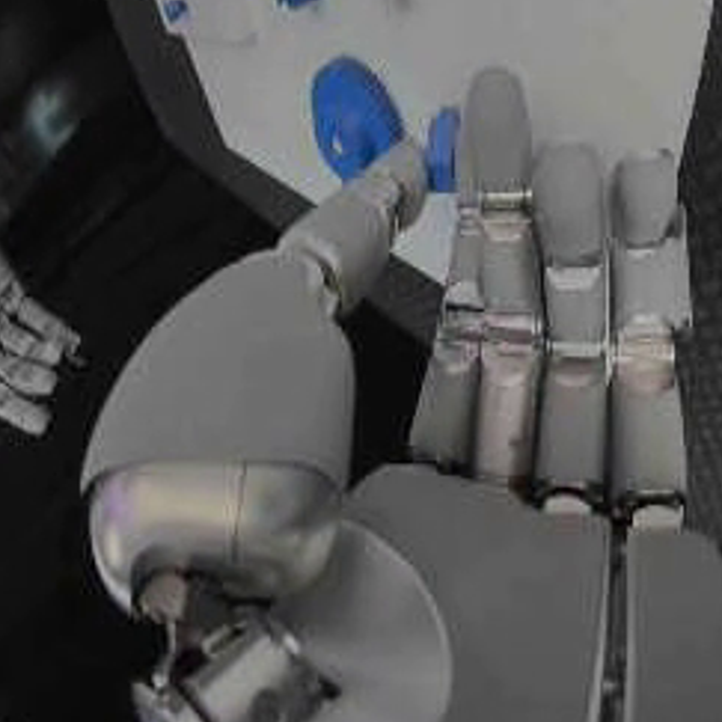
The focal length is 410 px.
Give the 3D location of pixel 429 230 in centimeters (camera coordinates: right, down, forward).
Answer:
(3.5, -5.3, 19.9)

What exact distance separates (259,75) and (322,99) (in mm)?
94

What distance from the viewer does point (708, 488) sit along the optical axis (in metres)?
0.165

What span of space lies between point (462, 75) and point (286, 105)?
14.5 cm

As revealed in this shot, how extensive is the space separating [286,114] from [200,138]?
257 millimetres

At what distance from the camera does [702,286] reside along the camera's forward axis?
0.109 metres

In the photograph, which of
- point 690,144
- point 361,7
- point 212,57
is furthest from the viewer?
point 212,57

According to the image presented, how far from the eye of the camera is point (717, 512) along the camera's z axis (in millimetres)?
170

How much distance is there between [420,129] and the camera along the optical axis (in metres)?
0.157

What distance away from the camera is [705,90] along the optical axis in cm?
7.2

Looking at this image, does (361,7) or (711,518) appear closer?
(361,7)

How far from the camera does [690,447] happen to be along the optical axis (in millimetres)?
158

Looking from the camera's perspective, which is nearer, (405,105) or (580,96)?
(580,96)

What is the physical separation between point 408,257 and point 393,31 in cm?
11.4

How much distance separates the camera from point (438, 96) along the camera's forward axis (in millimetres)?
139

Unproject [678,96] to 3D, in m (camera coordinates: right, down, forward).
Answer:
(0.086, -0.052, 0.076)

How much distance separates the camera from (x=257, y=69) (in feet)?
0.749

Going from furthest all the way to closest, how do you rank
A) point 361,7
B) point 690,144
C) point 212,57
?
point 212,57 > point 361,7 > point 690,144

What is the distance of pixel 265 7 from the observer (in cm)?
17.7

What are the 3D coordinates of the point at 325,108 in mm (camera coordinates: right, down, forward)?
(-18, -94, 172)

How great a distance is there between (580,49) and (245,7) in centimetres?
19.0

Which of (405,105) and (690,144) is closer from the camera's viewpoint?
(690,144)
